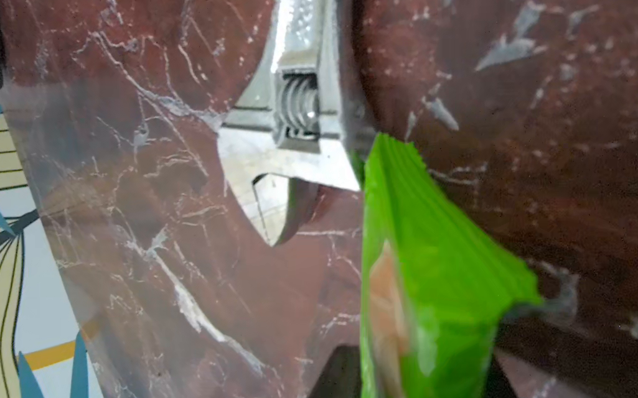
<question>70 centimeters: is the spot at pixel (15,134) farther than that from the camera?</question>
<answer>no</answer>
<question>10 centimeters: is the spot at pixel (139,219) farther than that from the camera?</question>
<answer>yes</answer>
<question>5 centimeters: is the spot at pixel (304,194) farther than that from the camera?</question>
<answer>yes</answer>
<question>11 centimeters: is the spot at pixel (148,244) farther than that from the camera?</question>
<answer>yes</answer>
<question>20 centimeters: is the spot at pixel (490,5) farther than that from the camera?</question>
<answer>no</answer>
